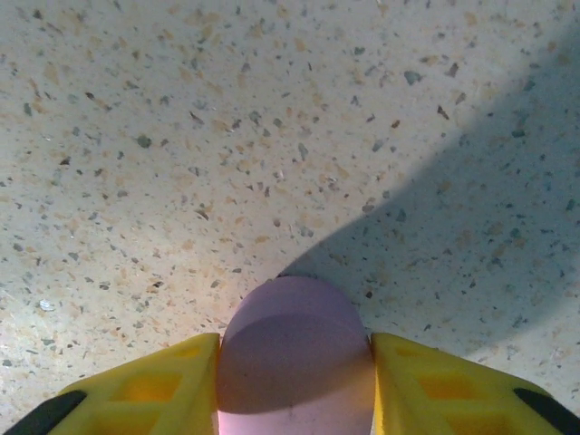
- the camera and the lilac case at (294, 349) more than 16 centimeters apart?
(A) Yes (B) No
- B
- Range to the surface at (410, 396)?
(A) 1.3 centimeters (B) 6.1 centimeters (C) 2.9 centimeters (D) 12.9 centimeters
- B
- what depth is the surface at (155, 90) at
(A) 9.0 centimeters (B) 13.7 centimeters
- A
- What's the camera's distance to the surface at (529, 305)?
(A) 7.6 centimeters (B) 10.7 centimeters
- B
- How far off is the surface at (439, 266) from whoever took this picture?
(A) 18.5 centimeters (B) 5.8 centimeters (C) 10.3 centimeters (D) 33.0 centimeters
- C
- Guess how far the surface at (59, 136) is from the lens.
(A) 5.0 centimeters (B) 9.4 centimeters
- B
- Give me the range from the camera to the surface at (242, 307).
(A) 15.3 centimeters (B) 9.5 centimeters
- B
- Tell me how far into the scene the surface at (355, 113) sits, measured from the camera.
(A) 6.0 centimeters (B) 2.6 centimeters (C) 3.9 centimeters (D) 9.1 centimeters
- D
